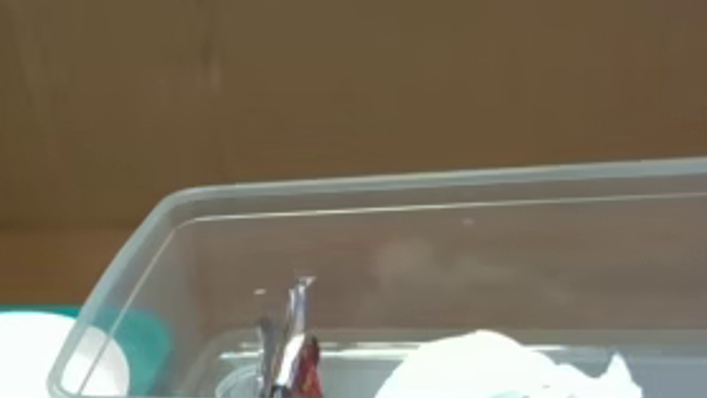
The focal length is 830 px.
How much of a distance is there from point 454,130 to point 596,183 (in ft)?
0.685

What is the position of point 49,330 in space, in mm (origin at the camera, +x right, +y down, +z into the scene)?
(-175, 76, 451)

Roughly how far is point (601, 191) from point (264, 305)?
17.6 cm

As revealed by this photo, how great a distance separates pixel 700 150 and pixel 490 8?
174 mm

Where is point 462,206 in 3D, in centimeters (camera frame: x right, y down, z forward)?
(5.1, 0.4, 41.2)

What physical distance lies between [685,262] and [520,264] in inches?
2.92

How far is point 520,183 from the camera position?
0.407 meters

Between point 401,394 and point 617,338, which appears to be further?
point 617,338

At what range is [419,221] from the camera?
1.367 ft

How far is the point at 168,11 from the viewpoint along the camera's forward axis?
22.89 inches

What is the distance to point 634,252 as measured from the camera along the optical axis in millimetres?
415

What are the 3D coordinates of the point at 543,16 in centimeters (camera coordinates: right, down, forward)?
(12.1, -11.9, 56.9)

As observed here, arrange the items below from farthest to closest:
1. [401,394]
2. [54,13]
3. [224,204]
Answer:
[54,13] → [224,204] → [401,394]

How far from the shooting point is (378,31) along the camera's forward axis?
0.579 meters

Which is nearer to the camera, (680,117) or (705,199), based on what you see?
(705,199)

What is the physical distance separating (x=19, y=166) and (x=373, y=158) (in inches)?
11.28

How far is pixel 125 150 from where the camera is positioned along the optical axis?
0.629 meters

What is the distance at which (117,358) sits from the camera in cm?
32.2

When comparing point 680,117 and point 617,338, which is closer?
point 617,338

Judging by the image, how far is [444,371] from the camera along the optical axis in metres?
0.386

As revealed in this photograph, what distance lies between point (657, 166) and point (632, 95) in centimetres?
19.5

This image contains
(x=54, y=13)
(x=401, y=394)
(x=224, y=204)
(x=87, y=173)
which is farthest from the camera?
(x=87, y=173)

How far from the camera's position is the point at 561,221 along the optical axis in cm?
41.3
